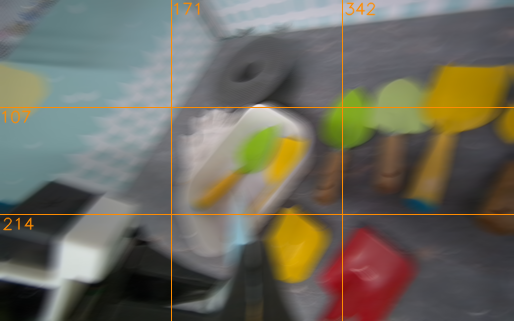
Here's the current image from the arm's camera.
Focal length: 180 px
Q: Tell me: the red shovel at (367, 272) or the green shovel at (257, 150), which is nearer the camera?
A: red shovel
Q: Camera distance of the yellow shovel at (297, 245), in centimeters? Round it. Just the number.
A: 27
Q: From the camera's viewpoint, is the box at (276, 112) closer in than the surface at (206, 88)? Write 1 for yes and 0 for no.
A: 1
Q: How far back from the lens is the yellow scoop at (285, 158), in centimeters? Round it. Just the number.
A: 33
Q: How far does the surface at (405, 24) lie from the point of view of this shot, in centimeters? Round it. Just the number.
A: 35
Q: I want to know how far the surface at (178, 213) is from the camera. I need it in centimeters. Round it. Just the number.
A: 42
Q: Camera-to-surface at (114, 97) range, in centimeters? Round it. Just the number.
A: 54
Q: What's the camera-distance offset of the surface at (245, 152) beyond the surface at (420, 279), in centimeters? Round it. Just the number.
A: 18
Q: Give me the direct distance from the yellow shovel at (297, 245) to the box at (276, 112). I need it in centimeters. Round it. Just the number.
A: 20
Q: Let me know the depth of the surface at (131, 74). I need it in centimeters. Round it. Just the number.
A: 56
